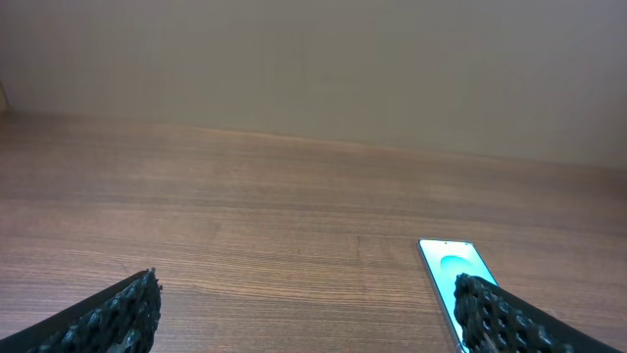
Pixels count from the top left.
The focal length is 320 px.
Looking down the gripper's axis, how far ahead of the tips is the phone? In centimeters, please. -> 21.4 cm
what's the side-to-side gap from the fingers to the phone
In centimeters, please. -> right 15.8 cm
